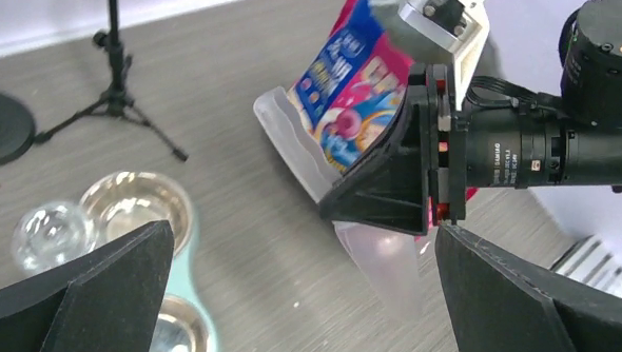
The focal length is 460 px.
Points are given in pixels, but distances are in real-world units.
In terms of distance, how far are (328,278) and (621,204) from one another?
55.0 centimetres

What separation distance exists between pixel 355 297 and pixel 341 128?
259 mm

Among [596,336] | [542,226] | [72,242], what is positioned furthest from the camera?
[542,226]

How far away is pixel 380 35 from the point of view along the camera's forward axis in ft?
1.48

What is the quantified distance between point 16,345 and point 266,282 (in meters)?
0.56

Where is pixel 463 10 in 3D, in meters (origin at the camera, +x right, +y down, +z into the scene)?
(0.081, -0.089, 0.241)

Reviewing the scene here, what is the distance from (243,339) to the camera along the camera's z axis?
57.7 cm

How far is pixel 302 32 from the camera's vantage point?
2.823ft

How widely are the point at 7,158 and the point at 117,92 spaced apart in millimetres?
161

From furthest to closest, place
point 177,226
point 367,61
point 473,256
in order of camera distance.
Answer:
point 177,226, point 367,61, point 473,256

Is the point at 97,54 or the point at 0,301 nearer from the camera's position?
the point at 0,301

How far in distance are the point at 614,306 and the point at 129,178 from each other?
0.57 m

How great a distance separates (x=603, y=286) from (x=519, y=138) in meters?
0.70

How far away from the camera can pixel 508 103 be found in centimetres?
28.5

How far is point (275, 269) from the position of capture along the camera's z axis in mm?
634

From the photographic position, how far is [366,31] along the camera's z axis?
1.525 ft

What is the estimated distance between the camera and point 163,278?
0.14 meters

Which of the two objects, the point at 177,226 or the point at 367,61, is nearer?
the point at 367,61

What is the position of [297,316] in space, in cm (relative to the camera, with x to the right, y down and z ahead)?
(-1.8, 18.9, 61.3)

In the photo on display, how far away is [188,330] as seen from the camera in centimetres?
53.1

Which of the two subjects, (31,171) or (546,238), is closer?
(31,171)

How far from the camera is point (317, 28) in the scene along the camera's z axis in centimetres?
87.9

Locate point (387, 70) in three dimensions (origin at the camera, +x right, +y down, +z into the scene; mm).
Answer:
(80, -112, 481)
